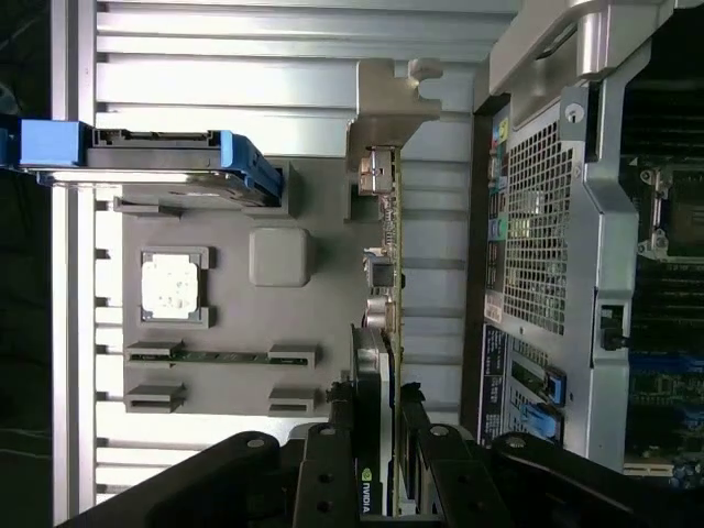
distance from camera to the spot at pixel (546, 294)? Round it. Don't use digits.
twenty-three centimetres
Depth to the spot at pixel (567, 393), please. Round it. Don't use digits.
twenty-one centimetres
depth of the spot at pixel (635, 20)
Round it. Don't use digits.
eighteen centimetres
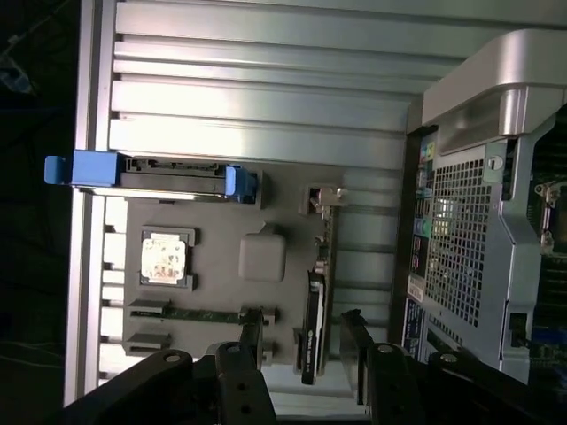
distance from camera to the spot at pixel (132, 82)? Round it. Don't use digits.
thirty-six centimetres
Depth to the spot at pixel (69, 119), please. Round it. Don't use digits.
one hundred twenty centimetres
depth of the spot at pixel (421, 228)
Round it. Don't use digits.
thirty-three centimetres
